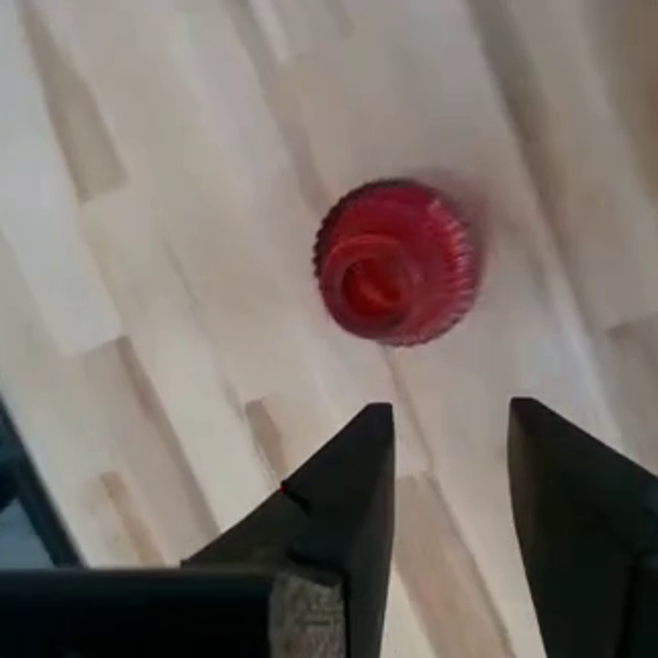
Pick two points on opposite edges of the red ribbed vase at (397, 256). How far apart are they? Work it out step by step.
Physical size ≈ 5.5 cm
Edge pixels: (397, 180), (397, 346)
Size in the image = 346 - 180 = 166 px
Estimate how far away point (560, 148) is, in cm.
29.5
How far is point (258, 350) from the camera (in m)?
0.345
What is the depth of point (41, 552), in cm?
40.5
